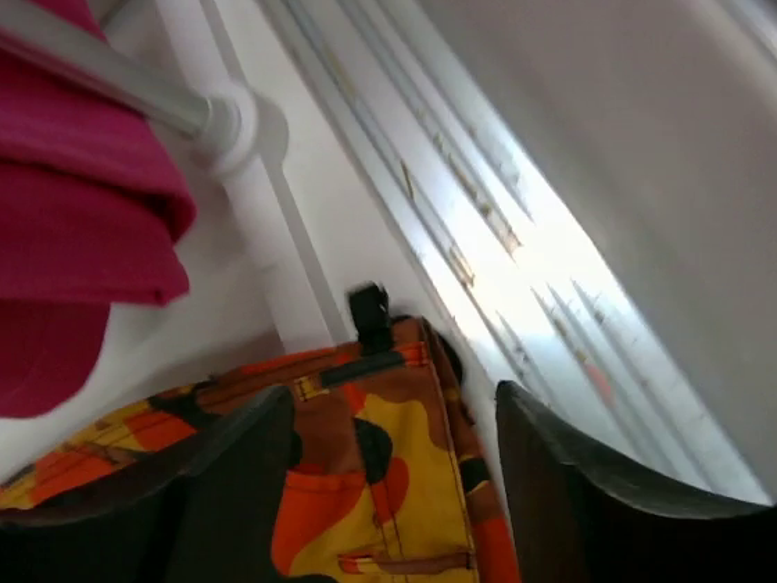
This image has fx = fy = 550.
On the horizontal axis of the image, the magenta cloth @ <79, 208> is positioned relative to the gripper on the left.
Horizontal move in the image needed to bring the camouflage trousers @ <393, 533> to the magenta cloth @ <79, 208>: left.
